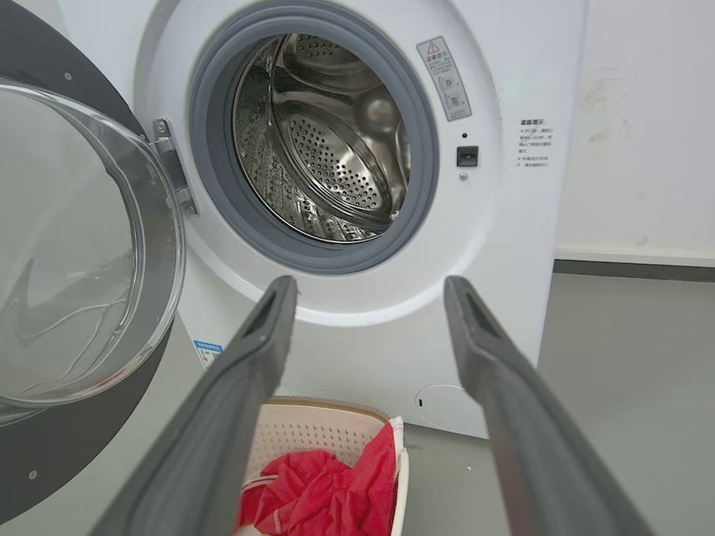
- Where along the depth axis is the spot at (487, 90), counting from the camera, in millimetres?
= 363
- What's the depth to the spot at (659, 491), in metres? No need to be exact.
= 0.52
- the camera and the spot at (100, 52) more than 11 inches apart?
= yes
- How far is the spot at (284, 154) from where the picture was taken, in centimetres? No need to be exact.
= 88
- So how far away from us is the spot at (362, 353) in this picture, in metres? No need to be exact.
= 0.59
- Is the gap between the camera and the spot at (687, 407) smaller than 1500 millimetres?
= yes
